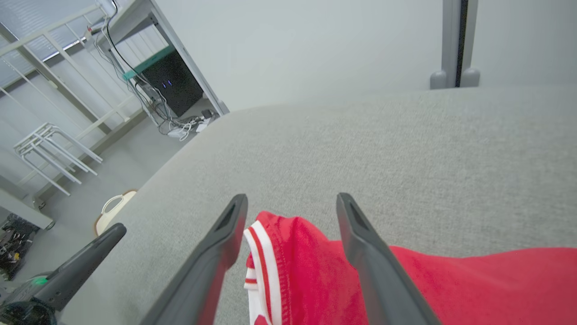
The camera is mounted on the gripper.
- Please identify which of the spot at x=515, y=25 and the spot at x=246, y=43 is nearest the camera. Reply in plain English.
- The spot at x=515, y=25 is the nearer one.
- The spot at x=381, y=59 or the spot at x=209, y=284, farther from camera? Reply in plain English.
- It would be the spot at x=381, y=59.
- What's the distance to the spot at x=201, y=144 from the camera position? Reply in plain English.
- The depth is 51.7 cm.
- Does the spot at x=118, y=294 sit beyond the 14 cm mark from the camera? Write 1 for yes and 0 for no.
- 1
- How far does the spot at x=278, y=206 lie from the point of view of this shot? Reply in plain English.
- Approximately 27.7 cm.
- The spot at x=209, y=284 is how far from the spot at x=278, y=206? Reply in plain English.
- It comes to 21.1 cm.
